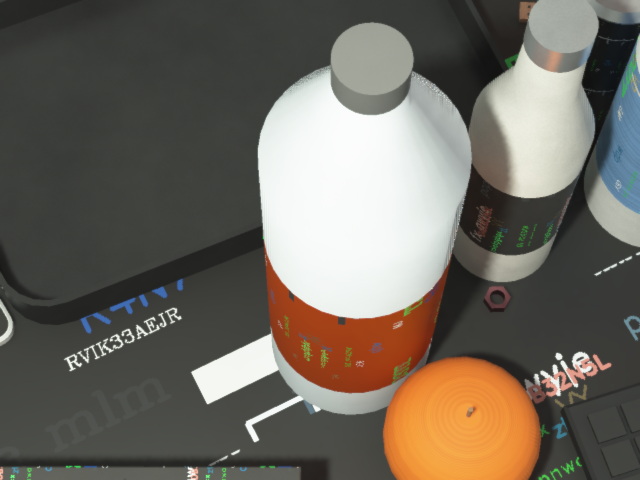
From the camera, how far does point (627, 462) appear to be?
0.78m

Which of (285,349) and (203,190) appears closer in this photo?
(285,349)

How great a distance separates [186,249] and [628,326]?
25.0 cm

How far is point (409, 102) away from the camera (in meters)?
0.56

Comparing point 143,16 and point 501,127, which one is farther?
point 143,16

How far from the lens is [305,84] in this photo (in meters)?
0.59

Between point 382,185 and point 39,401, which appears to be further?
point 39,401

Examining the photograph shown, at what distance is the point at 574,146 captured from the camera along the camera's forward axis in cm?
70.1

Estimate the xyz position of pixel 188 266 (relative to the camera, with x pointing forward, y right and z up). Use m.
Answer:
(0.823, -0.073, -0.015)

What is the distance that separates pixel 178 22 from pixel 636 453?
1.215ft

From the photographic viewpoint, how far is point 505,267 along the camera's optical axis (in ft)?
2.67

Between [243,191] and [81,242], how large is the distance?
0.10 metres

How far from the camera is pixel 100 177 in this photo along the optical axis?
2.808 ft

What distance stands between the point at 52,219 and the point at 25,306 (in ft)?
0.21

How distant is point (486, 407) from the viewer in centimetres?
73.1

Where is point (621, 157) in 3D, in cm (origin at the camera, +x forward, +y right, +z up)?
(77.8, 15.9, 4.3)

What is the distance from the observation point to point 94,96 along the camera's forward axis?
2.875 feet

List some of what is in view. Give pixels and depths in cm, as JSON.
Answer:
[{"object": "bottle", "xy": [359, 220], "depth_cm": 58.0}]
